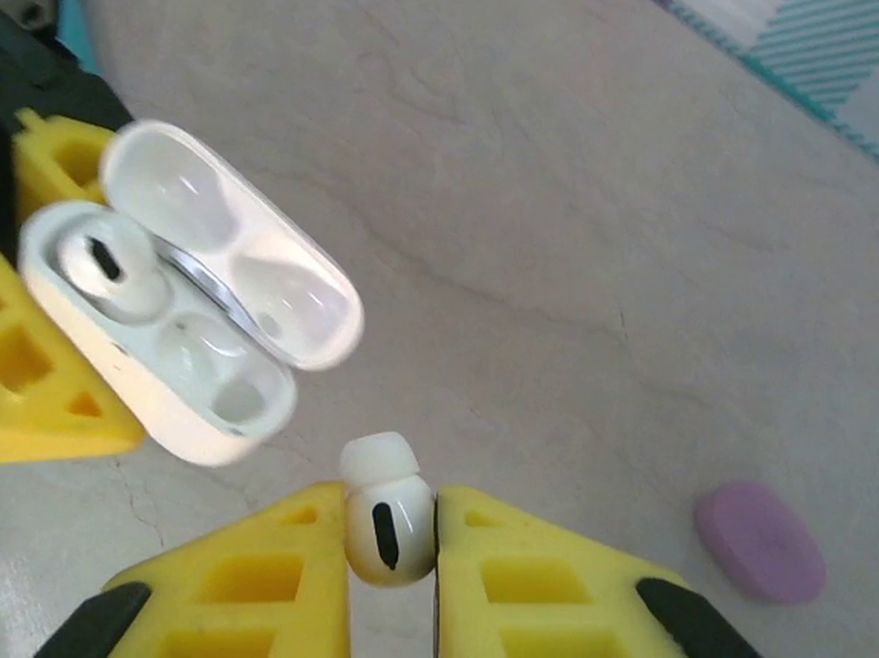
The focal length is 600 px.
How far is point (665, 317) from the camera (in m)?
0.380
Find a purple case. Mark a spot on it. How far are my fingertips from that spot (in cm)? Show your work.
Where the fingertips would meet: pixel (391, 519), depth ≈ 9.3 cm
Purple case: pixel (760, 540), depth ≈ 29.1 cm
Ahead = object depth − fingertip depth = 29.1 − 9.3 = 19.8 cm
Right of the fingertips ≈ 18.4 cm
Down from the fingertips ≈ 8.6 cm
Straight-line distance = √(ahead² + right² + down²) = √(19.8² + 18.4² + 8.6²) = 28.4 cm
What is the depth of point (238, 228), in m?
0.119
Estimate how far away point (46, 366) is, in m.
0.113
